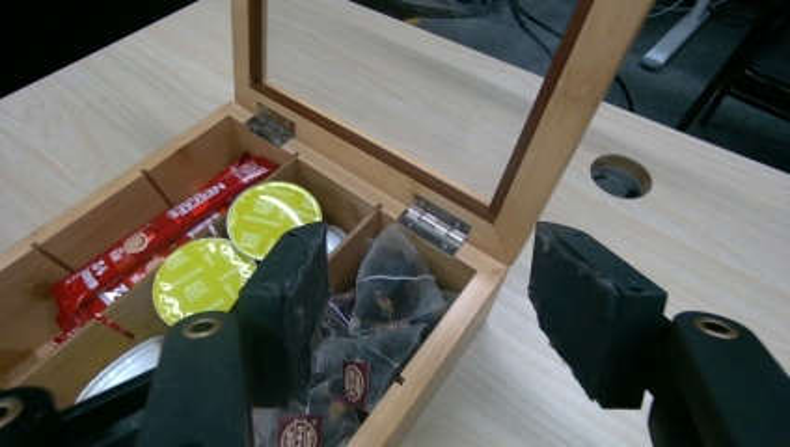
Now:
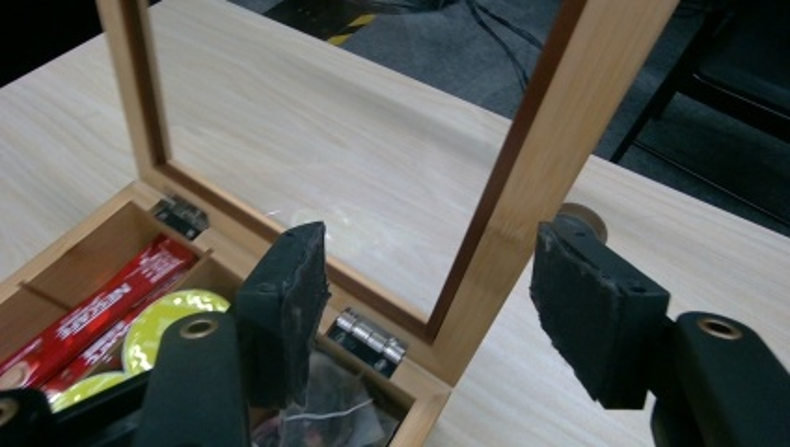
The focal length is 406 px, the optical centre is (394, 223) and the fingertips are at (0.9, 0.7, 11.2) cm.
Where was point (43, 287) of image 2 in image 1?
[157, 179]
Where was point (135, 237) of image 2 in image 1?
[226, 152]
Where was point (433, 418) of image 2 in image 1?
[491, 287]
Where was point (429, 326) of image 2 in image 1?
[492, 205]
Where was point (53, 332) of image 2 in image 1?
[165, 214]
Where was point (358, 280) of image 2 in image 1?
[428, 172]
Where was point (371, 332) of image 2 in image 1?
[436, 221]
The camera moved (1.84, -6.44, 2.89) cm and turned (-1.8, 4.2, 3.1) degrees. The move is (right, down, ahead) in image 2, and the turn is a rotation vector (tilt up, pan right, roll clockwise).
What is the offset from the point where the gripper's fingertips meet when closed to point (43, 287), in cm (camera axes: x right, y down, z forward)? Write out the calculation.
Same point in image 1: (157, 179)
Lens distortion: small
Without the rotation = (157, 179) rotated by (1.8, -4.2, -3.1) degrees = (112, 178)
Shift in y = 178 − 287 = -109 px
Pixels from centre = 178 − 223 = -45 px
Depth = (focal length × move down − pixels from centre × move ahead) / shift = (406 × (-6.44) − (-45) × 2.89) / (-109) = (-2614.64 − (-130.05)) / (-109) = -2484.59 / (-109) = 22.8 cm
Right of the camera ≈ -19.9 cm
Down from the camera ≈ 3.7 cm
From the fingertips = (right, down, depth) − fingertips = (-19.9, 3.7, 22.8) − (0.9, 0.7, 11.2) = (-20.8, 3.0, 11.6) cm
Would closing now pinch that exact spot? no
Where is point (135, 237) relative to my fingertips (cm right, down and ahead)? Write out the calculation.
Same point in image 1: (226, 152)
Lens distortion: small
Without the rotation = (226, 152) rotated by (1.8, -4.2, -3.1) degrees = (185, 146)
Shift in y = 146 − 237 = -91 px
Pixels from centre = 146 − 223 = -77 px
Depth = (focal length × move down − pixels from centre × move ahead) / shift = (406 × (-6.44) − (-77) × 2.89) / (-91) = (-2614.64 − (-222.53)) / (-91) = -2392.11 / (-91) = 26.3 cm
Right of the camera = (x − centre x) × depth / focal length = (135 − 394) × 26.3 / 406 = -16.8 cm
Down from the camera = (y − centre y) × depth / focal length = (237 − 223) × 26.3 / 406 = 0.9 cm
From the fingertips = (right, down, depth) − fingertips = (-16.8, 0.9, 26.3) − (0.9, 0.7, 11.2) = (-17.7, 0.2, 15.1) cm
Would closing now pinch that exact spot? no
